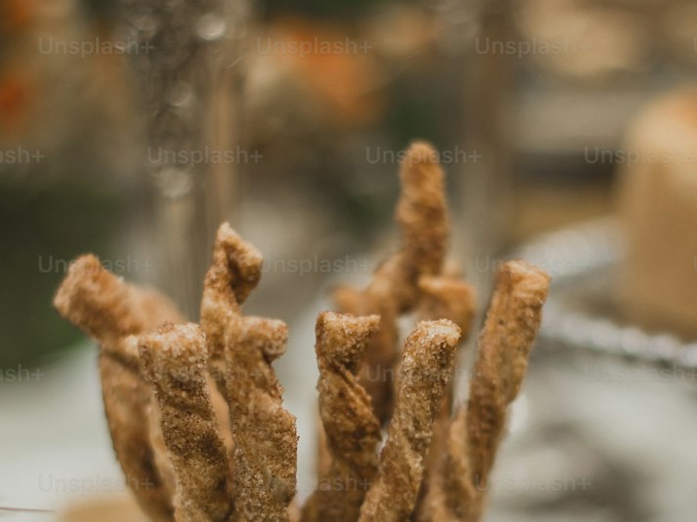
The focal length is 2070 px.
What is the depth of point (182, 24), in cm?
62.6
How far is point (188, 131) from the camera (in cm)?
63.5
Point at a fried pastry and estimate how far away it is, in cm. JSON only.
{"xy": [343, 454], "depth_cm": 51.2}
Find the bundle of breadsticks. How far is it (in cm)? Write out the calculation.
Pixel: (364, 410)
Opposite edges: (116, 445), (521, 375)
Span in the image = √((521 - 116)² + (445 - 375)²) = 411 px
Physical span ≈ 10.2 cm
Depth = focal length × physical span / span in the image = 2070 × 10.2 / 411 = 51.4 cm
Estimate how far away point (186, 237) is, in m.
0.645
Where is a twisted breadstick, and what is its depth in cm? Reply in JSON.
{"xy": [479, 423], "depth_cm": 52.9}
